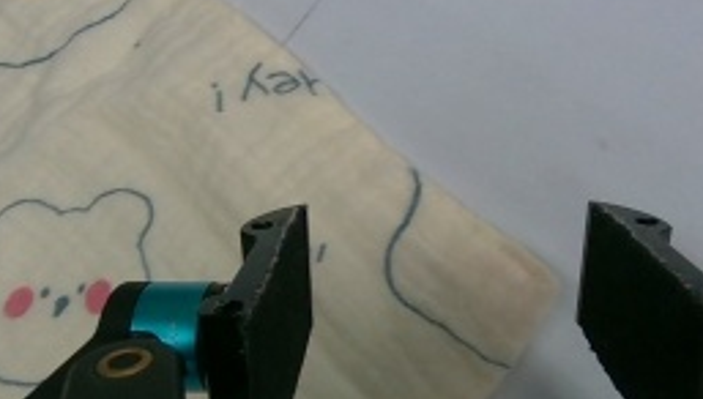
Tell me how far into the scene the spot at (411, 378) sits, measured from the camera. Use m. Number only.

0.122

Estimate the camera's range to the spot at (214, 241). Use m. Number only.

0.147

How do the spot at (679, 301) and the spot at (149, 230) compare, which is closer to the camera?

spot at (679, 301)

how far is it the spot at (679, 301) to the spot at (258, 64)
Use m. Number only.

0.125

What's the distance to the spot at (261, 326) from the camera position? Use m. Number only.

0.074

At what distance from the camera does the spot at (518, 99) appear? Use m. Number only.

0.141

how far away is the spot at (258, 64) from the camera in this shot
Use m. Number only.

0.164

